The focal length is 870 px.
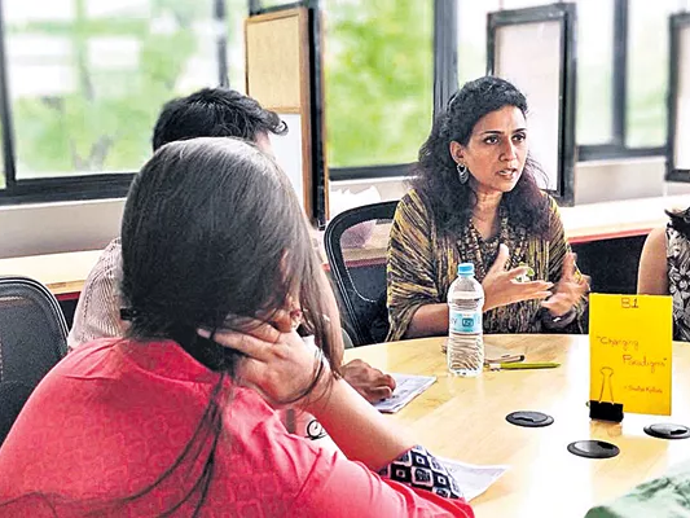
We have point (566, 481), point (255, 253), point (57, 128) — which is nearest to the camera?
point (255, 253)

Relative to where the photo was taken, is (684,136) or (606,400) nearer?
(606,400)

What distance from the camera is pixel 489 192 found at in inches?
95.1

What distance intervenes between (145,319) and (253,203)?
0.52 ft

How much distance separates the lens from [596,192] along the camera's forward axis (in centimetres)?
515

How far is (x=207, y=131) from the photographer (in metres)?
1.68

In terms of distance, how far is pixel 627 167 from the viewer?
5281mm

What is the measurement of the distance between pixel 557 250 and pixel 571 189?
54.7 inches

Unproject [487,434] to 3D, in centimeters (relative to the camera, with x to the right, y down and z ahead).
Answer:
(24, 29, 143)

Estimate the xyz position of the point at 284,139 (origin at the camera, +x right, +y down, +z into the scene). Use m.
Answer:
(-0.23, -0.45, 3.25)

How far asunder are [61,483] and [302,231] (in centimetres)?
35

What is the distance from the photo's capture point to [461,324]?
1.81 m

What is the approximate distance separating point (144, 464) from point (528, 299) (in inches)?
60.1

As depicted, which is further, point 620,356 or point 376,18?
point 376,18

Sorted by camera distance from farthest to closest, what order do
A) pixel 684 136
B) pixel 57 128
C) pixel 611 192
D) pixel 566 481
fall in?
pixel 611 192 > pixel 684 136 > pixel 57 128 > pixel 566 481

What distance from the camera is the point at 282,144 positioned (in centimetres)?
325

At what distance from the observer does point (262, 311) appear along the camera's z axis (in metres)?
0.89

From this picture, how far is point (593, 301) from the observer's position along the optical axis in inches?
59.4

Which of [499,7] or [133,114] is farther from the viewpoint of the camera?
[499,7]

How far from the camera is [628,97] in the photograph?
5516mm

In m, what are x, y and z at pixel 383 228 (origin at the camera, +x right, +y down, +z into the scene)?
(0.11, -0.09, 2.46)

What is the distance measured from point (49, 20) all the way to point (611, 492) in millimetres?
3135

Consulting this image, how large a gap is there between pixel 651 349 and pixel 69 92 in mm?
2892
